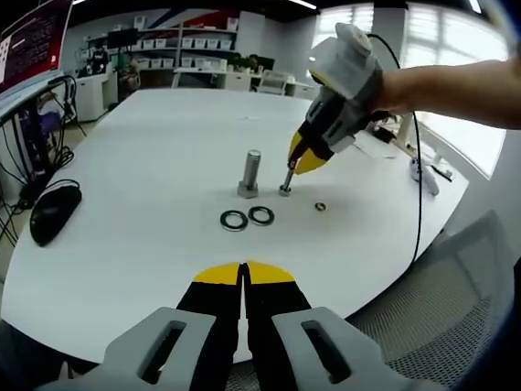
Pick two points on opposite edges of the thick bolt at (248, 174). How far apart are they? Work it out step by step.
Real size ≈ 7.1 cm
Edges: (246, 198), (251, 150)
Size in the image = √((251 − 246)² + (198 − 150)²) = 48 px
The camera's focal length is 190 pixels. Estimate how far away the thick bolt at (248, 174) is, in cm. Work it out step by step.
Depth = focal length × real size / size in the image = 190 × 7.1 / 48 = 28.1 cm
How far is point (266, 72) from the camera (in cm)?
293.0
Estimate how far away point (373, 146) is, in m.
0.630
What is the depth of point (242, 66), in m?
3.150
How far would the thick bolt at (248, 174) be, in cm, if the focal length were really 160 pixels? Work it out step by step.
Depth = focal length × real size / size in the image = 160 × 7.1 / 48 = 23.7 cm
